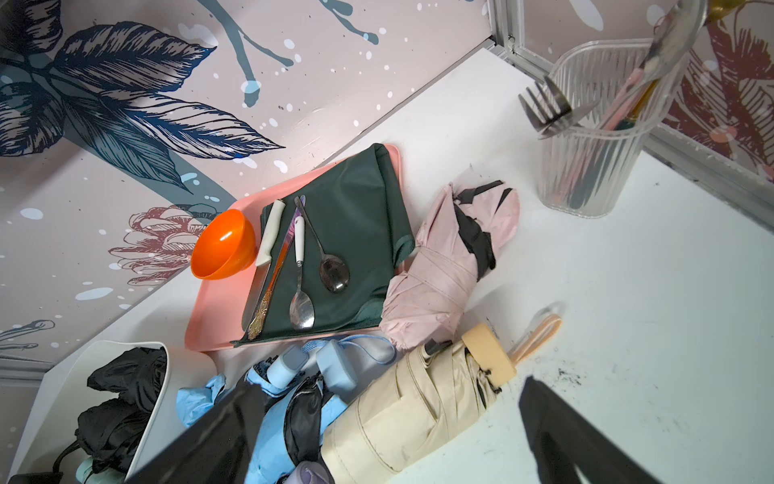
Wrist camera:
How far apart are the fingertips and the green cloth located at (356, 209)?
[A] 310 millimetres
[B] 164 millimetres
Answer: [A] 310 millimetres
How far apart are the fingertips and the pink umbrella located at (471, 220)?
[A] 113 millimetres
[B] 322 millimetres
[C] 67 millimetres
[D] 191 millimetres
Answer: [D] 191 millimetres
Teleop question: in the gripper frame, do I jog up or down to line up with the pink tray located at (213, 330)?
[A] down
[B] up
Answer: [A] down
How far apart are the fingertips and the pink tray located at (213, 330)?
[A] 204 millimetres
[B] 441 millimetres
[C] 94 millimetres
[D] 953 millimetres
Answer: [B] 441 millimetres
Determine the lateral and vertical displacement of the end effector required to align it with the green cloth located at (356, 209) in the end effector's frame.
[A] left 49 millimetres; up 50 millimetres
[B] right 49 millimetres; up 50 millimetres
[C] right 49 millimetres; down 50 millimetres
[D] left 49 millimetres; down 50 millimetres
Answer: [D] left 49 millimetres; down 50 millimetres
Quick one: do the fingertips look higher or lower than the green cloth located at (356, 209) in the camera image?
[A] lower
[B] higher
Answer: [A] lower
